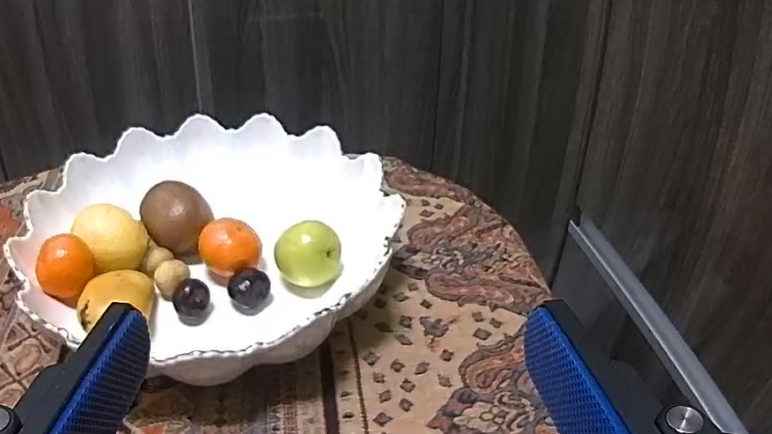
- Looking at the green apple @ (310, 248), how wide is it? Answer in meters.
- 0.047 meters
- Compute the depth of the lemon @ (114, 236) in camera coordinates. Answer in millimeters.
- 371 millimeters
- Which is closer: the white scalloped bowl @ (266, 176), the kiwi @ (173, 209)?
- the kiwi
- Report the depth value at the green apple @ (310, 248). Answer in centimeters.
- 37.1 centimeters
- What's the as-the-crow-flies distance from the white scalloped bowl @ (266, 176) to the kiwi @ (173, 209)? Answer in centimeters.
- 10.7 centimeters
